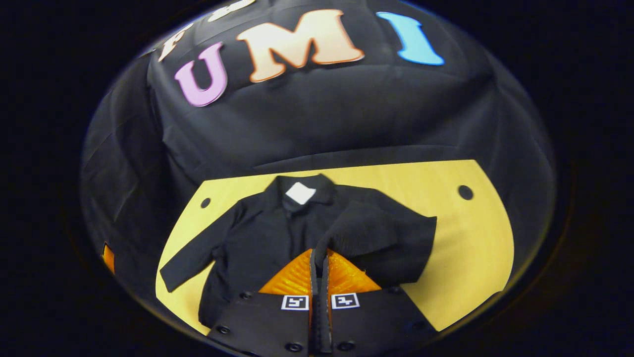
Out of the spot at pixel (438,220) and the spot at pixel (423,200), which one is the farther away?
the spot at pixel (423,200)

Work out how far the spot at pixel (186,154) is from the camera's viewpoint. Roughly is fine.
roughly 68 centimetres

Out of the spot at pixel (286,81) and the spot at pixel (425,280), which is closer in?
the spot at pixel (425,280)

How far is the spot at pixel (422,128) from where the picture was taken? Roughly is fine.
roughly 48 centimetres

How much distance separates the camera from the spot at pixel (188,249)? Roughly is fine.
roughly 41 centimetres

Let me check the distance from the spot at pixel (425,280) to the spot at pixel (438,220). Roughly is fine.
roughly 20 centimetres

